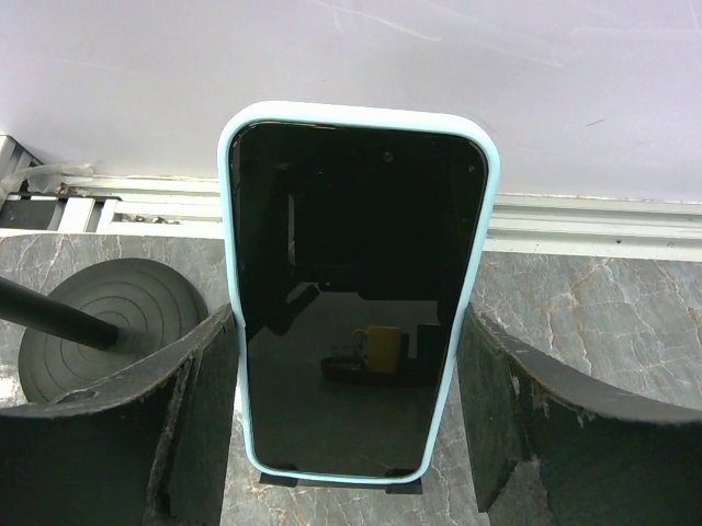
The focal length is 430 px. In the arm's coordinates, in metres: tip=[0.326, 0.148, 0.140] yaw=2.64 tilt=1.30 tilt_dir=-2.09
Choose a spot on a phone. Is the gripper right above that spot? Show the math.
Phone: pixel (357, 208)
Going straight down, the gripper lands at: (352, 318)
Offset right in the image: about 0.001 m
Offset up in the image: about 0.017 m
Image right, in the arm's axes = (cos(yaw), sin(yaw)) = (cos(2.64), sin(2.64)) = (-0.877, 0.481)
Image up, in the arm's axes = (-sin(yaw), cos(yaw)) = (-0.481, -0.877)
Move = offset right * image right + offset up * image up = 0.001 * (-0.877, 0.481) + 0.017 * (-0.481, -0.877) = (-0.009, -0.014) m
Target = tip + move = (0.326, 0.148) + (-0.009, -0.014) = (0.317, 0.134) m
Distance to move = sqrt((-0.009)^2 + (-0.014)^2) = 0.017 m
Lined up (within 0.02 m)? 0.017 < 0.02, so yes
